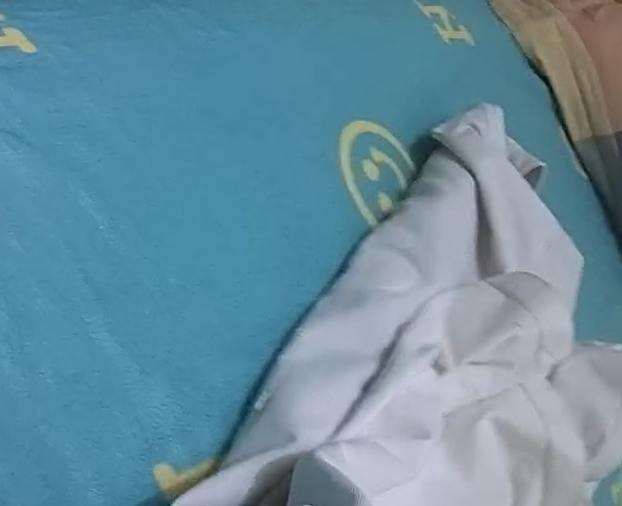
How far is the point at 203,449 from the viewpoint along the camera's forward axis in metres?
0.235

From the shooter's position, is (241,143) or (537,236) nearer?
(241,143)

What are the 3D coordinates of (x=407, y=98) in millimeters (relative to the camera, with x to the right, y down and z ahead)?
(56, -95, 430)

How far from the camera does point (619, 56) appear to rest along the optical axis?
2.082ft

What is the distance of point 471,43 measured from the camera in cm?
53.6

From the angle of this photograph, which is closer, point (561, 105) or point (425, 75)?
point (425, 75)

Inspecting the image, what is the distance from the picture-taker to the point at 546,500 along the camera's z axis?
291 mm

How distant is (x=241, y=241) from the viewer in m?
0.284

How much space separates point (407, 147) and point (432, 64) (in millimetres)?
95

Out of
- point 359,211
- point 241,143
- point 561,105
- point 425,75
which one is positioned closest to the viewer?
point 241,143

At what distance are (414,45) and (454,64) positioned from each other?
1.85 inches

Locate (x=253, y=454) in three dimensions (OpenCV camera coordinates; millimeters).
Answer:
(-19, 64, 227)

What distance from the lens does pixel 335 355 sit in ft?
0.902

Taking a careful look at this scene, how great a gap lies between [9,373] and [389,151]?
255mm

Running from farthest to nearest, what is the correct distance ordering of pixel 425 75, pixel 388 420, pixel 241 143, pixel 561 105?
pixel 561 105 > pixel 425 75 > pixel 241 143 > pixel 388 420

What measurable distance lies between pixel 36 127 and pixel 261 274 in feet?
0.350

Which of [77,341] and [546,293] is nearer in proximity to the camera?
[77,341]

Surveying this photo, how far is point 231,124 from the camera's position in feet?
1.005

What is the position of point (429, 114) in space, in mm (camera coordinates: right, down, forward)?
(72, -89, 446)

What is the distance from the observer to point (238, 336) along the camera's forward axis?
0.266 meters

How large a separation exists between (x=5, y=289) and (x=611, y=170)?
588 mm

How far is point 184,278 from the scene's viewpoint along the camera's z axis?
10.10 inches

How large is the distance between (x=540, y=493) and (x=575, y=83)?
0.447m
